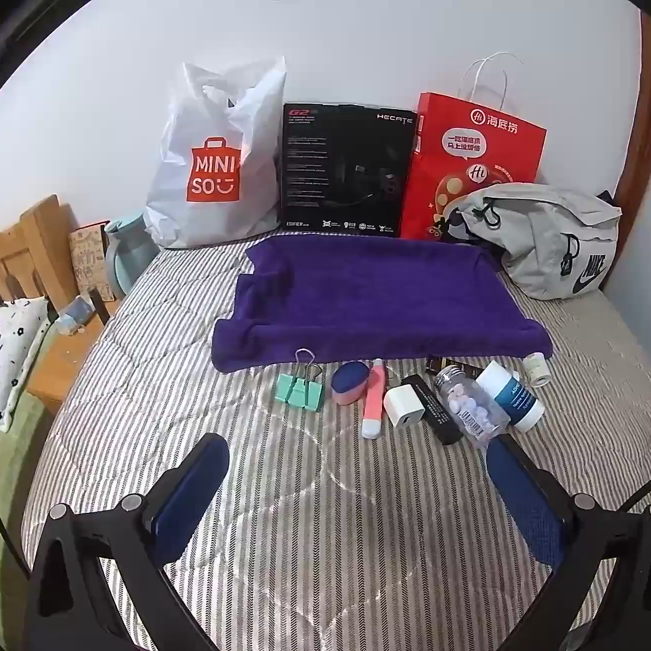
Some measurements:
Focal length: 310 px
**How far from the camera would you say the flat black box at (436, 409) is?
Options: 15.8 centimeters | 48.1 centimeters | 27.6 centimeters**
27.6 centimeters

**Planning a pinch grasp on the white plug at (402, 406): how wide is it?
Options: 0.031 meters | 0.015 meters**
0.031 meters

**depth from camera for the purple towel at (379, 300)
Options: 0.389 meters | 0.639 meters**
0.389 meters

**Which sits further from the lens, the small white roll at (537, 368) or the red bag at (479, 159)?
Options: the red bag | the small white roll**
the red bag

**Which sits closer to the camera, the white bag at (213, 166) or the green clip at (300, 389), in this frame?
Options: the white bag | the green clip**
the green clip

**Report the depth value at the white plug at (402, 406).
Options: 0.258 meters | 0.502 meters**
0.258 meters

